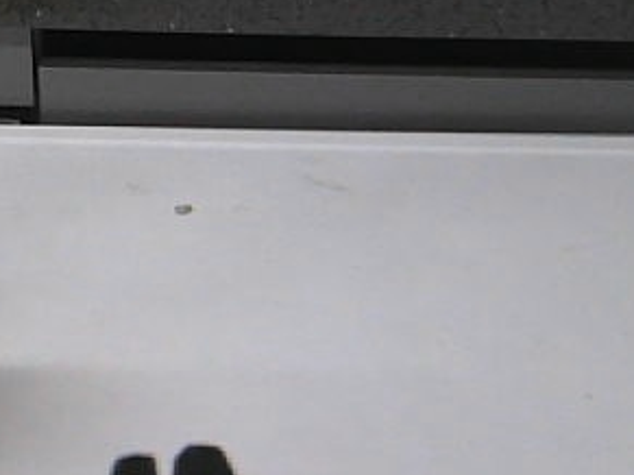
Guess how far the point at x=22, y=373 is from the lens.
1) 0.216 m 2) 0.385 m
Answer:
2
Nearer to camera: the point at x=556, y=242, or the point at x=210, y=327?
1) the point at x=210, y=327 2) the point at x=556, y=242
Answer:
1
Determine the distance from the point at x=517, y=266 to the point at x=556, y=242.
1) 0.031 m 2) 0.003 m 3) 0.014 m 4) 0.007 m
Answer:
1
Please tell me whether the point at x=288, y=293 or the point at x=530, y=105 is farther from the camera.
1) the point at x=530, y=105 2) the point at x=288, y=293
Answer:
1
Say the depth of the point at x=173, y=195.
1) 0.512 m 2) 2.469 m 3) 5.421 m 4) 1.125 m
Answer:
1
What's the distance from my viewpoint to the point at x=517, y=266?
1) 1.038 m 2) 0.479 m
Answer:
2
How far off is the point at x=530, y=105 from the point at x=173, y=195?
1) 0.208 m 2) 0.404 m
Answer:
1
